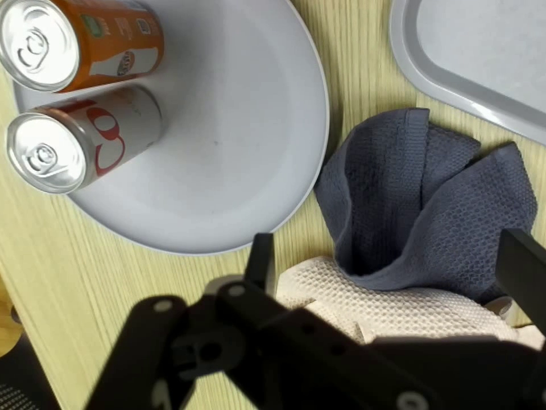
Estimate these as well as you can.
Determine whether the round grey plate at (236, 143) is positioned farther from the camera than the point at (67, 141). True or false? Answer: True.
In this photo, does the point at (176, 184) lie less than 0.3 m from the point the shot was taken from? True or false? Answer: False.
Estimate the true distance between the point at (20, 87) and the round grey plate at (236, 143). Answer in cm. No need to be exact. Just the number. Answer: 18
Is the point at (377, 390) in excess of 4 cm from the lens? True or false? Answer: True.
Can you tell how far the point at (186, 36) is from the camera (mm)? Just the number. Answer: 328
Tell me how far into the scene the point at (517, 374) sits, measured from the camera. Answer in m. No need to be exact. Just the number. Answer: 0.08
